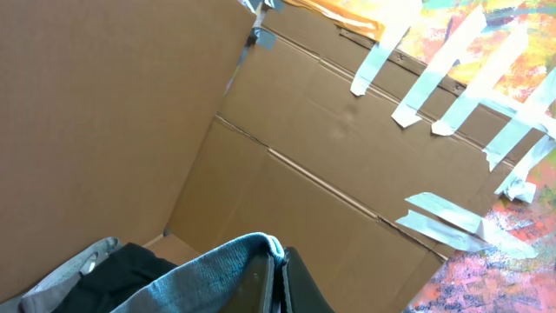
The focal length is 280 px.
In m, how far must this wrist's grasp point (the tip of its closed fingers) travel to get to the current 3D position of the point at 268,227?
0.829

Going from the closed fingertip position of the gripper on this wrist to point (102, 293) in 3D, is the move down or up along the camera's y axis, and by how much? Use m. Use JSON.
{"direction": "down", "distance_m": 0.253}

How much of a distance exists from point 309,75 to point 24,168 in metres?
0.664

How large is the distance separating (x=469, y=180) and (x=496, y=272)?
263 millimetres

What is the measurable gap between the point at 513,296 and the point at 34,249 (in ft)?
3.711

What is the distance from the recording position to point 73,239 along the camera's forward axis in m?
0.608

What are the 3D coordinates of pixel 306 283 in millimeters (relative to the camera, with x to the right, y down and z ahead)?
(6, 30, 66)

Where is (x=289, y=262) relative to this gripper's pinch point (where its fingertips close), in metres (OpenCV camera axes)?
(0.004, -0.005, -0.018)

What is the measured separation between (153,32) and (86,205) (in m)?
0.380

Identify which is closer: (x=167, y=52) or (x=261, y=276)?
(x=261, y=276)

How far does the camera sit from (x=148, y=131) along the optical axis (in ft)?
2.098

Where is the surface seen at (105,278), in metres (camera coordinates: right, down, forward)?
(-0.382, 0.267, 0.614)

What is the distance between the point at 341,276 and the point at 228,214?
0.407 m

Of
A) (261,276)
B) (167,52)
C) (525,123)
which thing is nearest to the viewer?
(261,276)

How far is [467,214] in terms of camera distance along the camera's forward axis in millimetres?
749

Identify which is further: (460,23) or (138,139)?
(460,23)

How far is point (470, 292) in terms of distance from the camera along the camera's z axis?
774 millimetres

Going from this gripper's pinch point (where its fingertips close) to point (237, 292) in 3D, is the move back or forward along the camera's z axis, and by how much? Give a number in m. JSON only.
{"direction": "back", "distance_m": 0.033}

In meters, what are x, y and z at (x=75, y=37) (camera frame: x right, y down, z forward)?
(-0.280, -0.164, 0.383)

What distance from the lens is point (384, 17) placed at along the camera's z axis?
29.47 inches

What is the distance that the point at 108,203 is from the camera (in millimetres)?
649

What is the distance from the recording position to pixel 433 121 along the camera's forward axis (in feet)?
2.449

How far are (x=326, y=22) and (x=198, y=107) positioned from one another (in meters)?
0.428

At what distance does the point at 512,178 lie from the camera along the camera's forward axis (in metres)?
0.718

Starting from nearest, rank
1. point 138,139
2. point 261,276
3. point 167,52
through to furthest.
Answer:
1. point 261,276
2. point 167,52
3. point 138,139

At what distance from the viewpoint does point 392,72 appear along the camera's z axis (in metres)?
0.759
